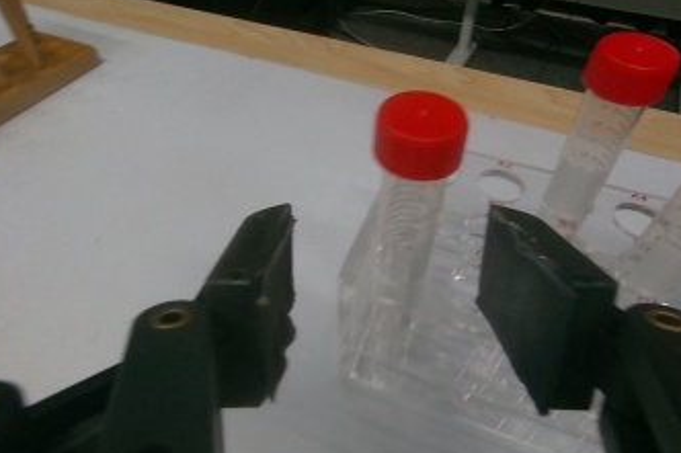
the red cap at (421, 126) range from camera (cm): 9.7
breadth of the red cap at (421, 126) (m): 0.019
